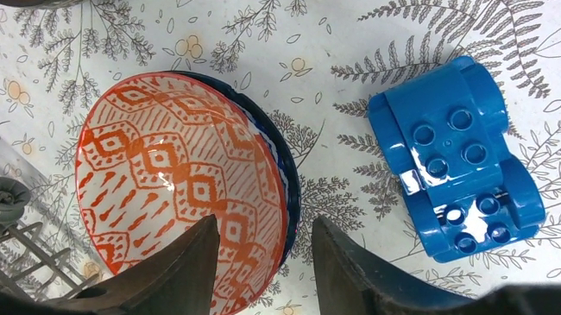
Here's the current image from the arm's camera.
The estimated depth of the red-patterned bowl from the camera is 18 centimetres.
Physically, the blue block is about 9 centimetres in length.
